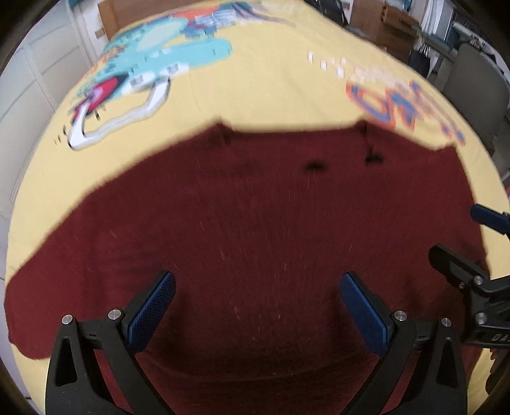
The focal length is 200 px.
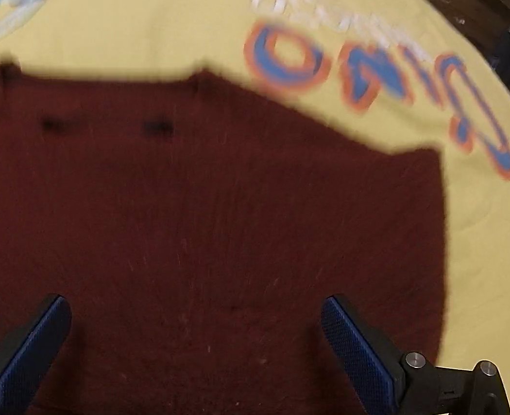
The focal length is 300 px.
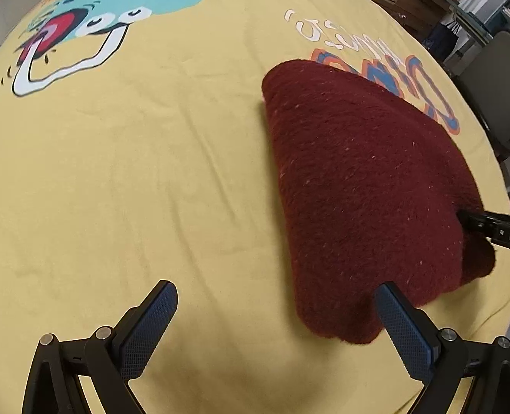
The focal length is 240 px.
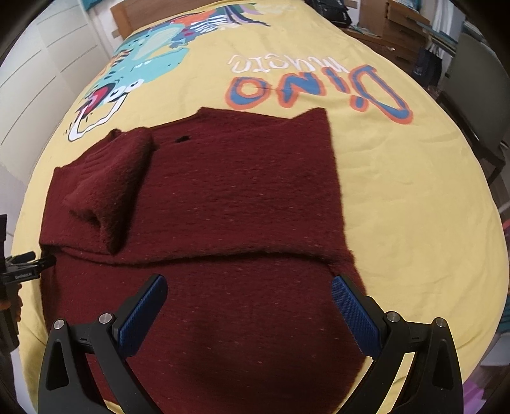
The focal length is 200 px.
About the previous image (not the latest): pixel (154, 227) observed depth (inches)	7.4
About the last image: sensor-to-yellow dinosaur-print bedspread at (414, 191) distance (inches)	7.3
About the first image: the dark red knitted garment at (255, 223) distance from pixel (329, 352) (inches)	4.8
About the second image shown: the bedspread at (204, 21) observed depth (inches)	10.0
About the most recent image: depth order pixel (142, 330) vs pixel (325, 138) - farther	pixel (325, 138)
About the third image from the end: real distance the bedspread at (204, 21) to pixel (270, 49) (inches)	3.0
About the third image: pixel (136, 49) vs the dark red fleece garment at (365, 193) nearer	dark red fleece garment at (365, 193)
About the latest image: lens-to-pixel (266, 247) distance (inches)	6.7
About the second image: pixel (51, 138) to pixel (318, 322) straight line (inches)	7.5
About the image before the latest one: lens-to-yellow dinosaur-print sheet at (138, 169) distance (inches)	7.9
